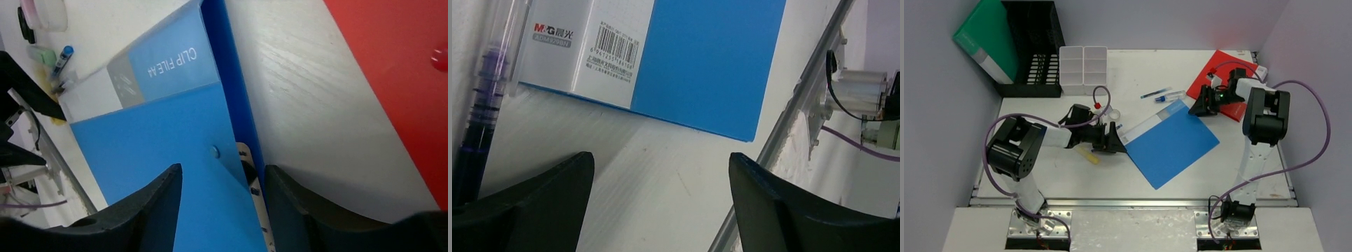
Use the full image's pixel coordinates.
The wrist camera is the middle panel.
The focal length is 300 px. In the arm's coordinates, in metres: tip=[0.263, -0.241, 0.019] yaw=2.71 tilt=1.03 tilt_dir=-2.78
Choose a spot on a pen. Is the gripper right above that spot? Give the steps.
Pen: pixel (489, 91)
Where the gripper would land: (620, 147)
Gap right in the picture ≈ -0.066 m
Gap up in the picture ≈ 0.038 m
Picture right, in the arm's axes = (cos(yaw), sin(yaw)) = (cos(2.71), sin(2.71)) = (-0.908, 0.418)
Picture up, in the arm's axes = (-sin(yaw), cos(yaw)) = (-0.418, -0.908)
Move = gap right × picture right + gap up × picture up = -0.066 × (-0.908, 0.418) + 0.038 × (-0.418, -0.908) = (0.044, -0.062) m
Target = tip + move = (0.263, -0.241) + (0.044, -0.062) = (0.307, -0.303) m
Distance to move = √(0.044² + (-0.062)²) = 0.076 m
Lined up (within 0.02 m)? 0.076 ≥ 0.02, so no
